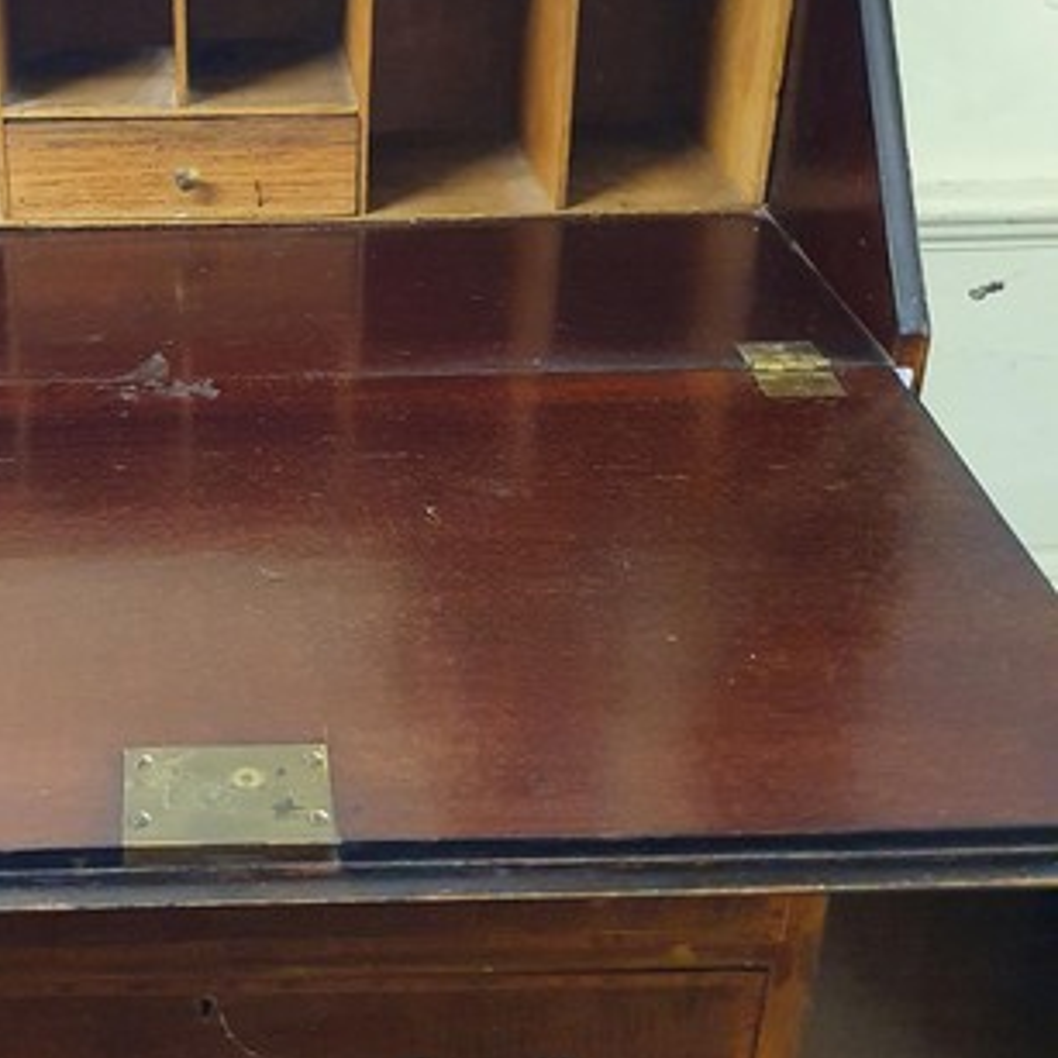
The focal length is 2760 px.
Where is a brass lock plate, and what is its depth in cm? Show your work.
Position in the image: (229, 801)
Edge pixels: (125, 801), (332, 801)
Apparent size = 332 - 125 = 207 px
Real size ~ 8.9 cm
Depth = focal length * real size / apparent size = 2760 * 8.9 / 207 = 118.7 cm
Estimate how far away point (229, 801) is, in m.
1.19
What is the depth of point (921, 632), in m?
1.27
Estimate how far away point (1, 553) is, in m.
1.34
